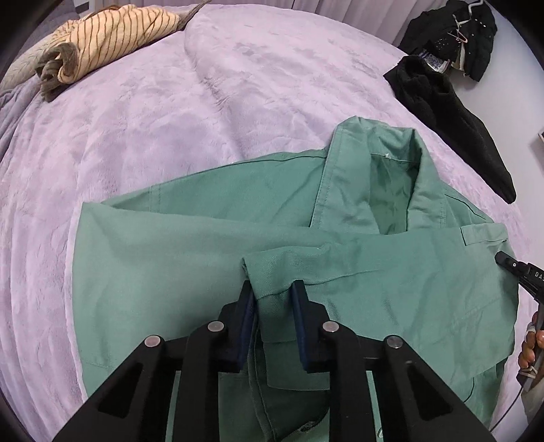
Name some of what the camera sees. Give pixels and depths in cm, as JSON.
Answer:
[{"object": "green jacket", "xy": [190, 258], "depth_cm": 13.2}, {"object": "lilac plush blanket", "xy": [143, 143], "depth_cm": 18.3}]

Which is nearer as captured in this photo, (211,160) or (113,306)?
(113,306)

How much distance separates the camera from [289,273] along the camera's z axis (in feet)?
0.420

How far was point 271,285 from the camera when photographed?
121 mm

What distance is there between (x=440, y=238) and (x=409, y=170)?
88 mm

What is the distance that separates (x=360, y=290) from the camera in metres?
0.142

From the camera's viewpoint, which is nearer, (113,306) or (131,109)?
(113,306)

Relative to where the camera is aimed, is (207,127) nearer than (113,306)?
No

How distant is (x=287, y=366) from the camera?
10.8cm

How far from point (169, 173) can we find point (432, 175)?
0.288 metres

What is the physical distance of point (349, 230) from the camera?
0.166m

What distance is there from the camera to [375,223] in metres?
0.173

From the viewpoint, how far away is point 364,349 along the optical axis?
0.217ft

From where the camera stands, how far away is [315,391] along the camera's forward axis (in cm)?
10.2

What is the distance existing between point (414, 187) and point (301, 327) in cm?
21.0

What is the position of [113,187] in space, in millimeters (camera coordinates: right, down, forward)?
(-158, -41, 162)

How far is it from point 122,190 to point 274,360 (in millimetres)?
196

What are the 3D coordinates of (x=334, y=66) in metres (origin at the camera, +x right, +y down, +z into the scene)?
(0.123, -0.326, 0.314)
